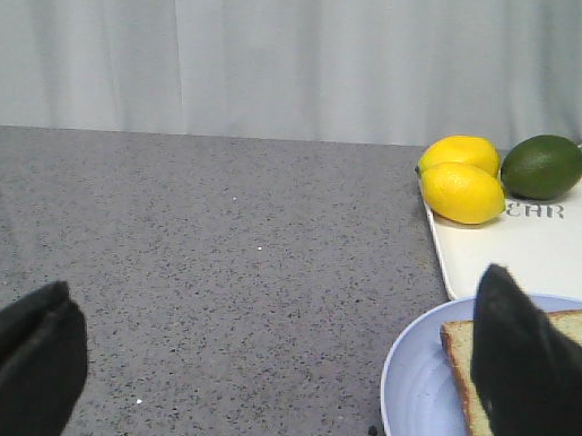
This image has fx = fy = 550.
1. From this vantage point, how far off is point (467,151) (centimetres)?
56.5 cm
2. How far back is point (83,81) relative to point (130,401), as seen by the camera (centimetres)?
37.9 cm
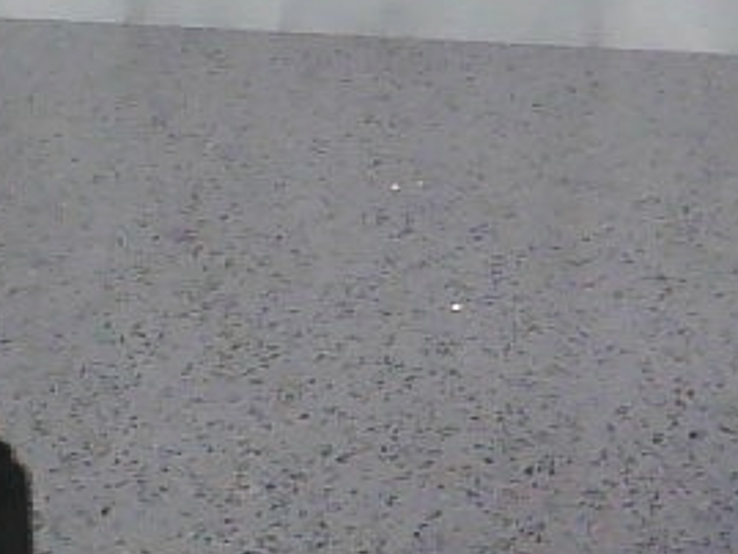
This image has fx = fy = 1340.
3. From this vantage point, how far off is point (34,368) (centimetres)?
48.5 cm
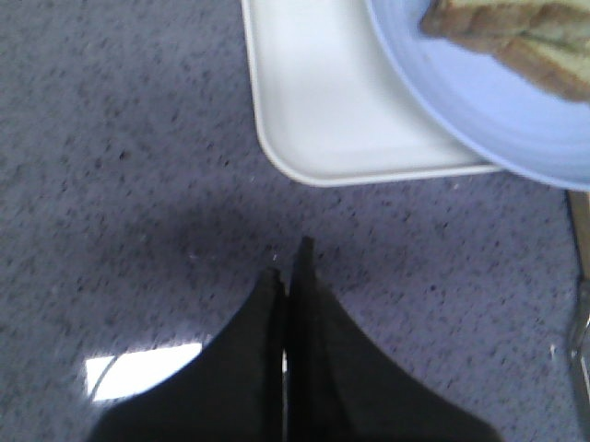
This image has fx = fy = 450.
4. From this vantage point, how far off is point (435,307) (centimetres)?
24.1 cm
